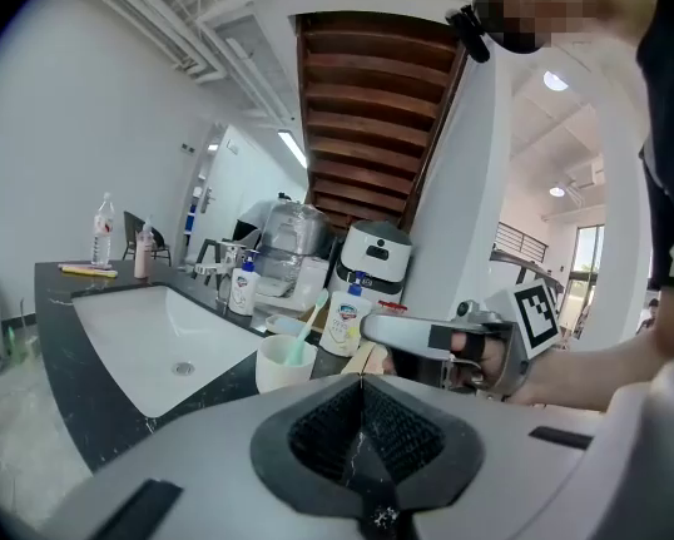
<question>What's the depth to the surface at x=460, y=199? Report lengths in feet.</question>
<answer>approximately 2.7 ft</answer>
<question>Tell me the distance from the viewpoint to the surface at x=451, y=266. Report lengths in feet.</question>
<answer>approximately 2.4 ft</answer>
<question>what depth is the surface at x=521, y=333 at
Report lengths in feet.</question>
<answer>approximately 0.4 ft</answer>
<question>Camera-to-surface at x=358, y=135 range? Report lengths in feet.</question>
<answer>approximately 5.4 ft</answer>
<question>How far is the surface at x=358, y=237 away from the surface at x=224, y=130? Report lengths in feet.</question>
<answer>approximately 7.9 ft</answer>
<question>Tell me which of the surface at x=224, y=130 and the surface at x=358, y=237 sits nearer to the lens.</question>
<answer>the surface at x=358, y=237</answer>
